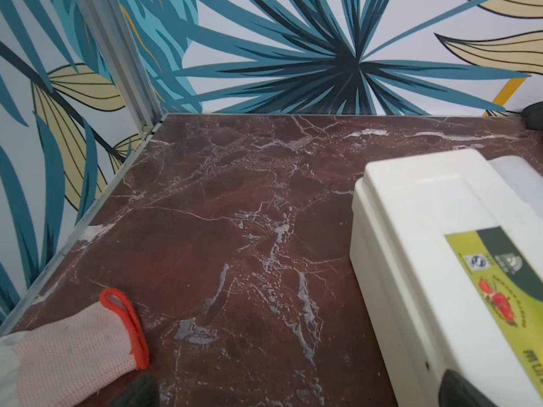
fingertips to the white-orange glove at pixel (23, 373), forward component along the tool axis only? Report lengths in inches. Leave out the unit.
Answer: 2.3
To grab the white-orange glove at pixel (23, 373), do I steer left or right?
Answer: left
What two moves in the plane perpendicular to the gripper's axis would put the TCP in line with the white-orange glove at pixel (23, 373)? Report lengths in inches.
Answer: 6.9 left; 3.0 down
